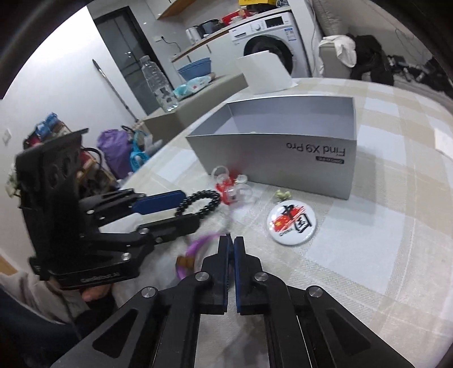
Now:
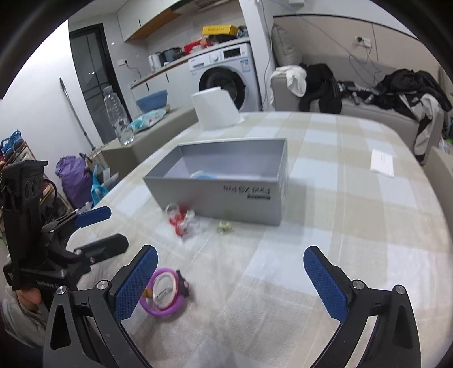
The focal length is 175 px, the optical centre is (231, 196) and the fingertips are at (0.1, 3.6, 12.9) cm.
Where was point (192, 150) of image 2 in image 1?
[244, 109]
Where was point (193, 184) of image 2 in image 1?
[248, 141]
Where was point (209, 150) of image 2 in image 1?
[264, 107]
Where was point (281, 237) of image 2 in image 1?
[351, 214]
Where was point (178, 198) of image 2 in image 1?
[228, 160]
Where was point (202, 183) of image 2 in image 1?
[259, 139]
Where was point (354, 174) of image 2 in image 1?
[420, 150]
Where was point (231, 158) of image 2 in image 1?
[291, 117]
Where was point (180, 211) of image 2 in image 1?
[230, 175]
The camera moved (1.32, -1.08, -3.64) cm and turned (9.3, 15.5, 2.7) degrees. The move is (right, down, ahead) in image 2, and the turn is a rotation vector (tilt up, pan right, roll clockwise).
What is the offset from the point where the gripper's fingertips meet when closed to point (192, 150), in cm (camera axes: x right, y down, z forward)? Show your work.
Same point in image 1: (244, 109)
Lens distortion: small
Corrected for the turn = (244, 109) rotated by (-9.3, -15.5, -2.7) degrees = (193, 142)
Shift in y = 142 − 150 = -8 px, too small to triangulate
Depth by eye ≈ 28.1 cm
Right of the camera ≈ -6.5 cm
Down from the camera ≈ -7.7 cm
From the fingertips = (right, down, depth) − fingertips = (-6.5, -7.7, 28.1) − (0.1, 3.6, 12.9) = (-6.6, -11.3, 15.2) cm
Between the fingers? no
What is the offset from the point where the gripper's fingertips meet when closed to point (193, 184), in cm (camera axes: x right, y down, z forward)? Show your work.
Same point in image 1: (248, 141)
Lens distortion: too large to triangulate
Depth by eye ≈ 19.2 cm
Right of the camera = (x − centre x) × depth / focal length = (193 − 231) × 19.2 / 175 = -4.2 cm
Down from the camera = (y − centre y) × depth / focal length = (184 − 196) × 19.2 / 175 = -1.3 cm
From the fingertips = (right, down, depth) − fingertips = (-4.2, -1.3, 19.2) − (0.1, 3.6, 12.9) = (-4.3, -4.9, 6.3) cm
Between the fingers? no
